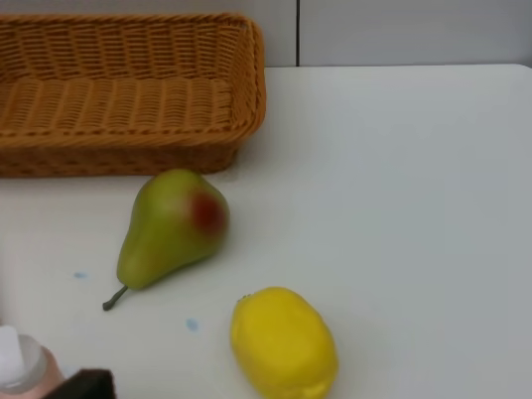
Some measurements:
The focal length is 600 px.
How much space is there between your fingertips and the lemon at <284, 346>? About 24.6 centimeters
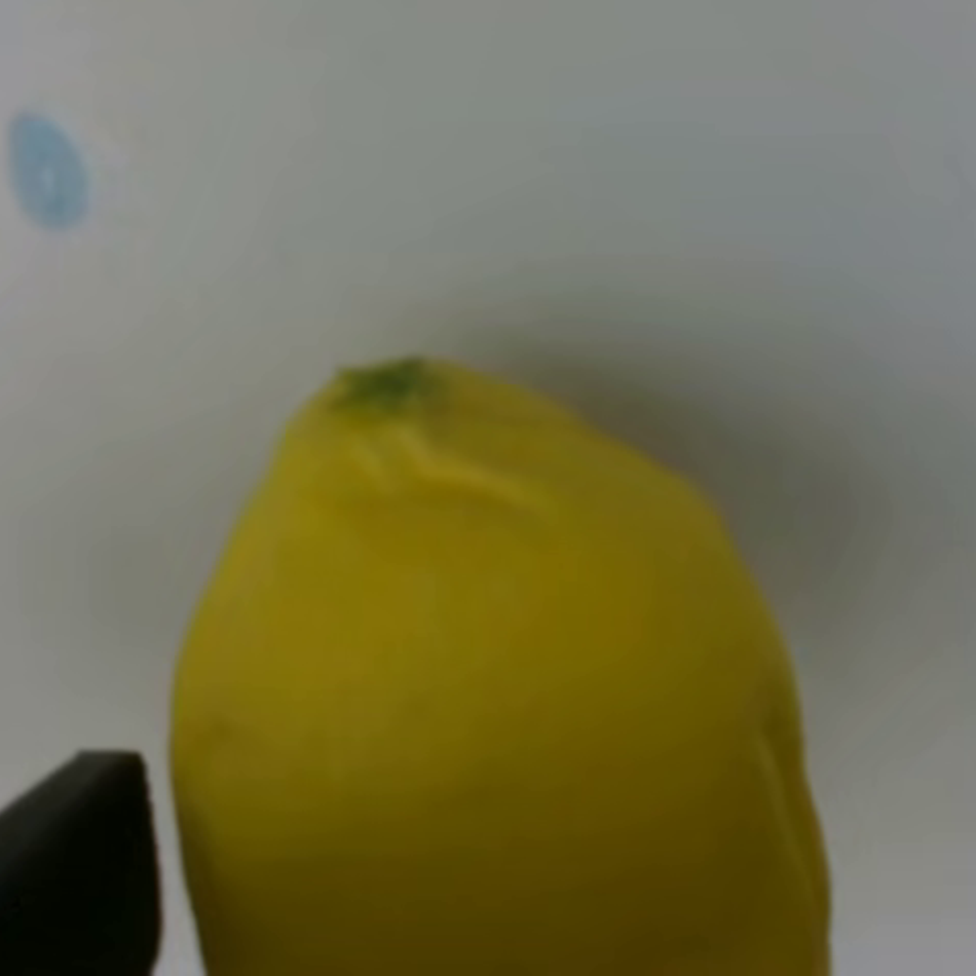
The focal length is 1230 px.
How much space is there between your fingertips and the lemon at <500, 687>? About 2.5 centimeters
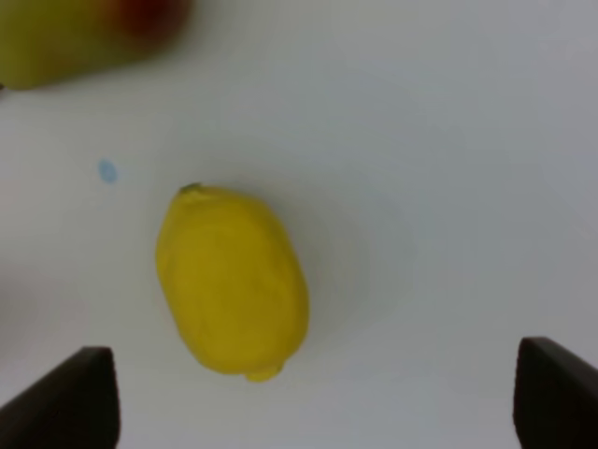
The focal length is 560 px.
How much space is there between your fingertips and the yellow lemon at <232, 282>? About 11.1 centimeters
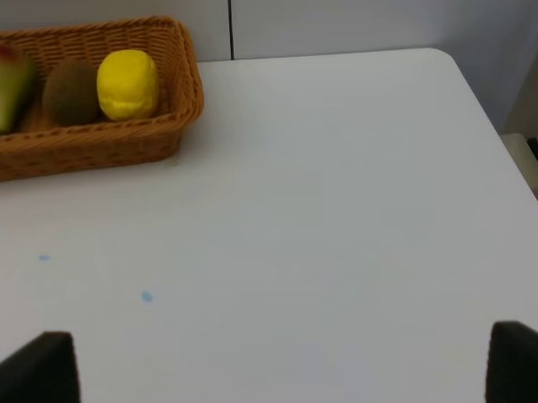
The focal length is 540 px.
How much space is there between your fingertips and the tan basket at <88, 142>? About 40.7 centimeters
